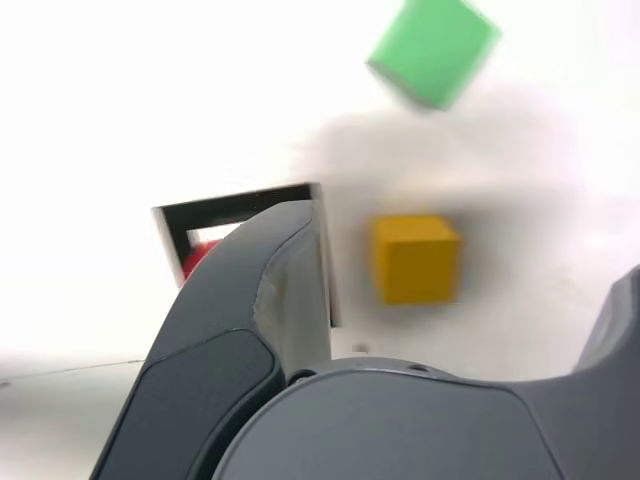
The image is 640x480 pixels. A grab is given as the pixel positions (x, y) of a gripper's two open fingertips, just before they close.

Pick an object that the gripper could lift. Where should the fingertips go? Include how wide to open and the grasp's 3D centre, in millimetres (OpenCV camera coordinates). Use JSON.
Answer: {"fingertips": [[402, 306], [419, 185]], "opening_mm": 82, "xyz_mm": [58, 6, 241]}

